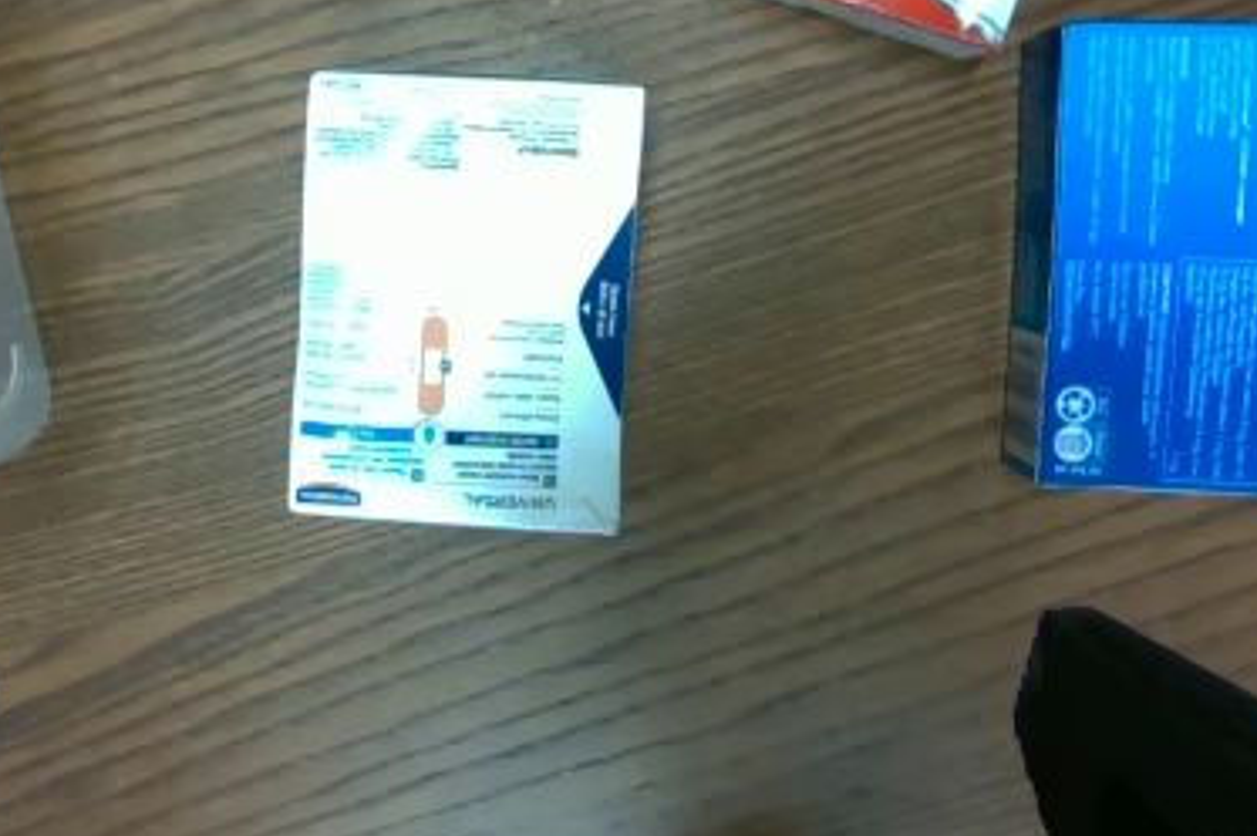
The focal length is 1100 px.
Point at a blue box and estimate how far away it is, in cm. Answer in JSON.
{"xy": [1218, 136], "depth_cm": 25.5}
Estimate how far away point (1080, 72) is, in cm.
25.8
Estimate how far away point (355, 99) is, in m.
0.26
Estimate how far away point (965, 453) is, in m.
0.29
